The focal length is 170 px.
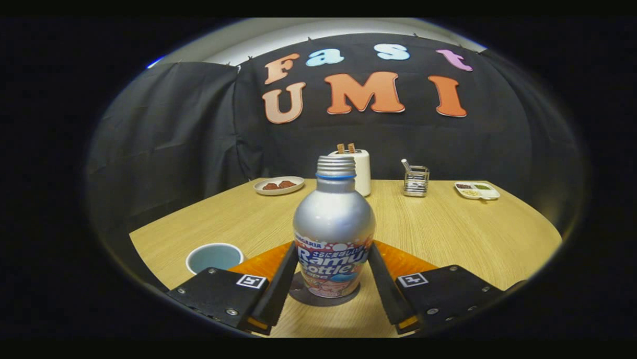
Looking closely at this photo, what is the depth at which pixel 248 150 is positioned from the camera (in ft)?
3.453

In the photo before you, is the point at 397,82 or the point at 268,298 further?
the point at 397,82

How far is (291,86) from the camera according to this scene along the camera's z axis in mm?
835

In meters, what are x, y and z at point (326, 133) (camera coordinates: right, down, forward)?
(0.041, -0.267, 0.827)

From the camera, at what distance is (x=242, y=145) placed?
1.052 m

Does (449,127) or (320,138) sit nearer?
(449,127)

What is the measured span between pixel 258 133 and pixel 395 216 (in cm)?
97.3

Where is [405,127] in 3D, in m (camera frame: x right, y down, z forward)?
(0.388, -0.271, 0.649)

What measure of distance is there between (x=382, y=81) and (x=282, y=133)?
0.643 m

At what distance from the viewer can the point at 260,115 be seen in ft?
3.248

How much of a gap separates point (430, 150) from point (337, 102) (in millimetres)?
519

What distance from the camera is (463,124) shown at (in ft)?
1.649

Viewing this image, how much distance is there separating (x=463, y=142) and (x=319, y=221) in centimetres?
81.0

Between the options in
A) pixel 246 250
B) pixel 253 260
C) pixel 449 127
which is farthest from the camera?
pixel 449 127

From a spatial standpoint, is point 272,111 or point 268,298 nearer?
point 268,298

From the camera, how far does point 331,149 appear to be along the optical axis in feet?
2.756

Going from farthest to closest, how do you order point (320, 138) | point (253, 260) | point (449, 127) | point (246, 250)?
point (320, 138), point (449, 127), point (246, 250), point (253, 260)

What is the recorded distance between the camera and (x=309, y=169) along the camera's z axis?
0.925 metres

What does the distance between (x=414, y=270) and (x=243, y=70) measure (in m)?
1.518

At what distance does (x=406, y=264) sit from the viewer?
0.091 metres

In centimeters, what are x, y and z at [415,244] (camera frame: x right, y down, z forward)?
(17.4, 13.5, 24.5)

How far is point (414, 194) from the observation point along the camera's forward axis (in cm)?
47.8

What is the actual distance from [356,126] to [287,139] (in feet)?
1.332
